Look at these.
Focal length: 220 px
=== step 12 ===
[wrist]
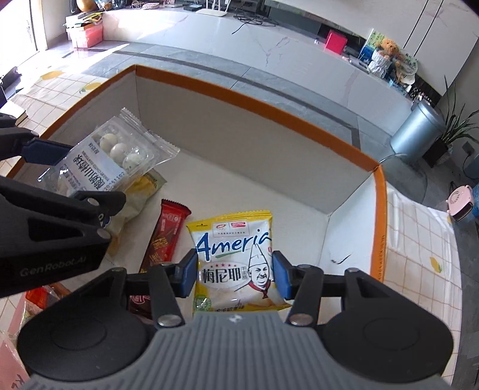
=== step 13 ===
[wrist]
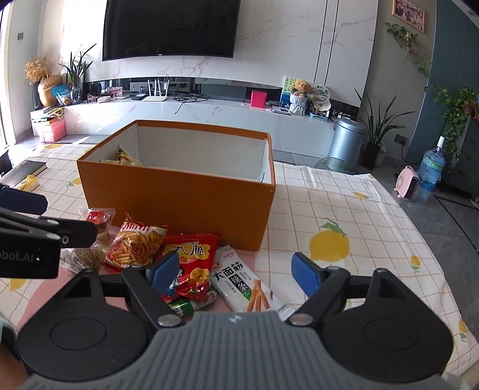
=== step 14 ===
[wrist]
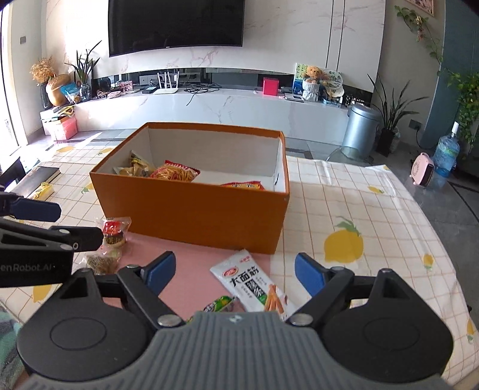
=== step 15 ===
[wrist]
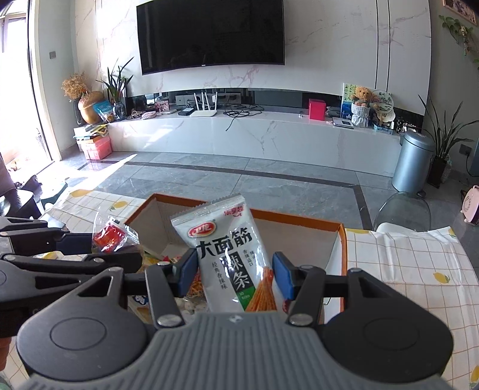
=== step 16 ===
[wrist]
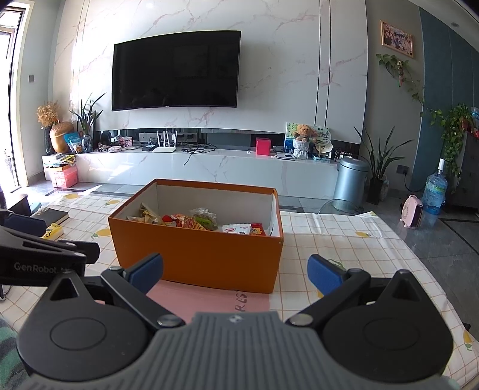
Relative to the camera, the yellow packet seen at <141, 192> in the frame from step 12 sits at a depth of 22.5 centimeters.
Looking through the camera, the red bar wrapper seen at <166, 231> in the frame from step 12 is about 21.8 centimeters away.
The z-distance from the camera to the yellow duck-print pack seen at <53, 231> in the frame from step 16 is 42.6 centimeters.
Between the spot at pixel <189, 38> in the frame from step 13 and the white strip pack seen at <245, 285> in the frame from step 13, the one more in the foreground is the white strip pack seen at <245, 285> in the frame from step 13.
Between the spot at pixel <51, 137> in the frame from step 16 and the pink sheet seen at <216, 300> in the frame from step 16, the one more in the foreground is the pink sheet seen at <216, 300> in the frame from step 16.
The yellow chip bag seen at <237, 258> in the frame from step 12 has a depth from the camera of 13.4 centimeters.
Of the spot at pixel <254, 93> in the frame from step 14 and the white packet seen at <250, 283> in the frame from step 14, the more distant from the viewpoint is the spot at pixel <254, 93> in the frame from step 14.
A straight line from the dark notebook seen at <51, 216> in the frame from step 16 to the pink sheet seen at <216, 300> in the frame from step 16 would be 55.3 centimeters long.
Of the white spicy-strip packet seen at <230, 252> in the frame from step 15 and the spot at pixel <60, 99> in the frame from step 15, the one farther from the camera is the spot at pixel <60, 99> in the frame from step 15.
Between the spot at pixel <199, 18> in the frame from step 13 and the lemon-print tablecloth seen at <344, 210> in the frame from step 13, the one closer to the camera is the lemon-print tablecloth seen at <344, 210> in the frame from step 13.
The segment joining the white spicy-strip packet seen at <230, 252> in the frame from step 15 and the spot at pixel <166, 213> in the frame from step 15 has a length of 25.1 centimeters.
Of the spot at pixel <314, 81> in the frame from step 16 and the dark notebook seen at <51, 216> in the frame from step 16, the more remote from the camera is the spot at pixel <314, 81> in the frame from step 16.
